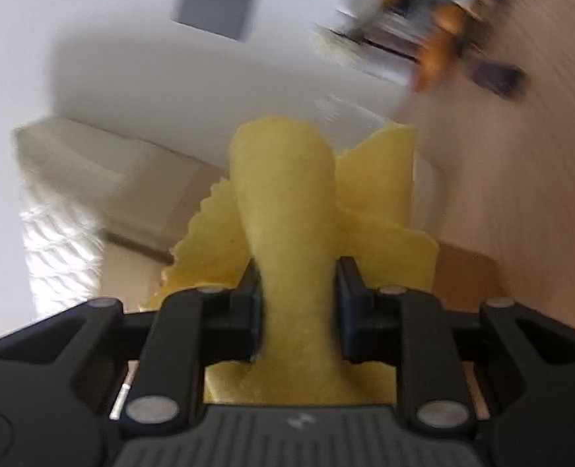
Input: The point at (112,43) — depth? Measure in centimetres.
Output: around 59.0 cm
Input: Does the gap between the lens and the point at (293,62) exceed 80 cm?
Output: no
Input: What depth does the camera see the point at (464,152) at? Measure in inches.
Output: around 13.1 in
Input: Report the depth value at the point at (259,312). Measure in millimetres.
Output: around 106 mm
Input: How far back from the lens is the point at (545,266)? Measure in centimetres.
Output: around 18.9 cm
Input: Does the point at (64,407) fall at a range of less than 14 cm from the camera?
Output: yes
